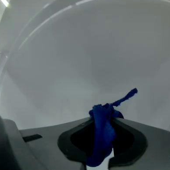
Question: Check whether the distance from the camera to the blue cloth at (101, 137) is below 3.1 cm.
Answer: No.

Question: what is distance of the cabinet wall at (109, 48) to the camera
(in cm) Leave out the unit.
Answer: 14.0

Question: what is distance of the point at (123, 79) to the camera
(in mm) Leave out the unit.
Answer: 127

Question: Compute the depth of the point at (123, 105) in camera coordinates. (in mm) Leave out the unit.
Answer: 120

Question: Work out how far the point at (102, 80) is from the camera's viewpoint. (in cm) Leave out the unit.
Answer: 14.8

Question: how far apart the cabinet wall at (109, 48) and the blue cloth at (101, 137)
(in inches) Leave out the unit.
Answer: 7.1

